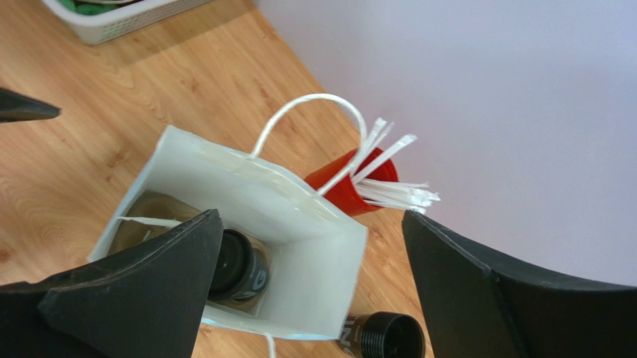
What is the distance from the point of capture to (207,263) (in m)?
0.13

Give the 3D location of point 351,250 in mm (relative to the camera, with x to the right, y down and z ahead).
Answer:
(38, 74, 329)

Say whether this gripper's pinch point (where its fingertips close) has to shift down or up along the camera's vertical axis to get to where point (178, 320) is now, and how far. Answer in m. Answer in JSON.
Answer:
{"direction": "down", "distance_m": 0.029}

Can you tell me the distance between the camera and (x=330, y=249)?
365 millimetres

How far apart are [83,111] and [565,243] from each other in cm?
85.7

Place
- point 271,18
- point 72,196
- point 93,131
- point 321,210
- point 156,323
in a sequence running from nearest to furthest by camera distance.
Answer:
1. point 156,323
2. point 321,210
3. point 72,196
4. point 93,131
5. point 271,18

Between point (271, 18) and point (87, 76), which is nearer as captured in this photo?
point (87, 76)

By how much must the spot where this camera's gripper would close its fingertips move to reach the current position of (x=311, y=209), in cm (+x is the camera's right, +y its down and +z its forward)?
(-0.2, 1.6, 19.1)

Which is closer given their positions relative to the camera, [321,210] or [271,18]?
[321,210]

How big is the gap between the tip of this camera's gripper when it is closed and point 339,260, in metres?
0.20

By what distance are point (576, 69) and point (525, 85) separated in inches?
2.43

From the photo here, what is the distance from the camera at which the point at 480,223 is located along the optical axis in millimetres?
697

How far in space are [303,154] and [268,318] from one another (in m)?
0.32

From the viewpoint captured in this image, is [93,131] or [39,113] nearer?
[39,113]

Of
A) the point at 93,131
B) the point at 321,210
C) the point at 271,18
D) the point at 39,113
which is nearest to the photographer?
the point at 39,113

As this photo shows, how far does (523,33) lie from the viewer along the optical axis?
0.45 metres

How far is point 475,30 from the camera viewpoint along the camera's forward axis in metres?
0.48

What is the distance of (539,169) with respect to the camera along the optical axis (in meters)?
0.55

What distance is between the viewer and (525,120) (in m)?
0.51

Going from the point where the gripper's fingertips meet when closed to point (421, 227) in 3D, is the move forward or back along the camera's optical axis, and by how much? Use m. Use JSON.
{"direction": "back", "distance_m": 0.024}

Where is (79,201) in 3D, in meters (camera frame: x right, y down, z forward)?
(-0.319, 0.032, 0.432)

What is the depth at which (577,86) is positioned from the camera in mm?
447

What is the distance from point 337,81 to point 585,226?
0.54 meters

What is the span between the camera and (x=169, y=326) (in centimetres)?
9.6

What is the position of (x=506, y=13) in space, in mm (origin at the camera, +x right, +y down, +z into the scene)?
(268, -229, 443)

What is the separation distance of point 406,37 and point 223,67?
13.12 inches

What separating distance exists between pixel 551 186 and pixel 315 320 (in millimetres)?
487
